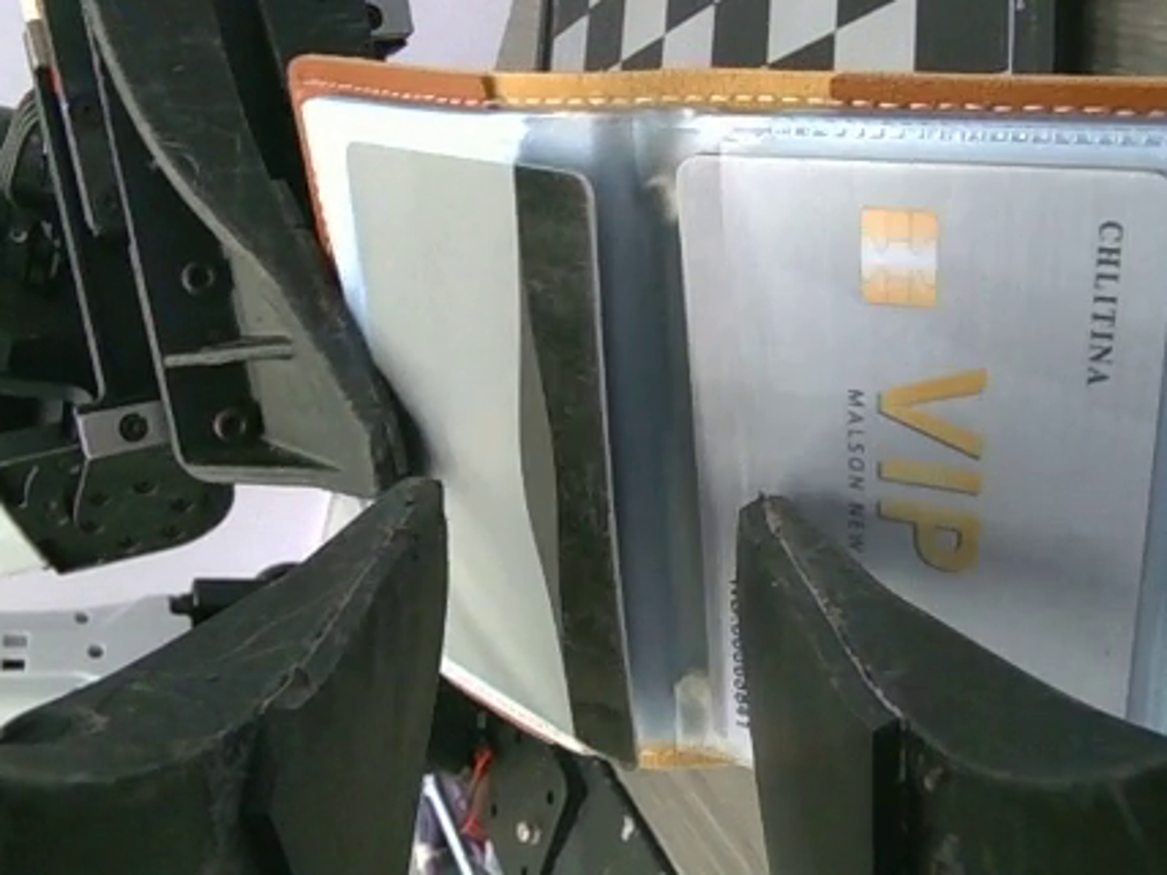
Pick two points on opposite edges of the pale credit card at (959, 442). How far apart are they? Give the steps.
Physical span ≈ 5.3 cm
Edges: (699, 442), (1154, 442)
Span in the image = 1154 − 699 = 455 px
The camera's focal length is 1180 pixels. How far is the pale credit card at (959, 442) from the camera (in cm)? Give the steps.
Distance from the camera = focal length × physical span / span in the image = 1180 × 5.3 / 455 = 13.7 cm
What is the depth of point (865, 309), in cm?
13.0
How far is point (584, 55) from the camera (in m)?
0.533
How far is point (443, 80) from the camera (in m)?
0.156
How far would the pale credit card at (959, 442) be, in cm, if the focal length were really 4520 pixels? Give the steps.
Distance from the camera = focal length × physical span / span in the image = 4520 × 5.3 / 455 = 52.7 cm
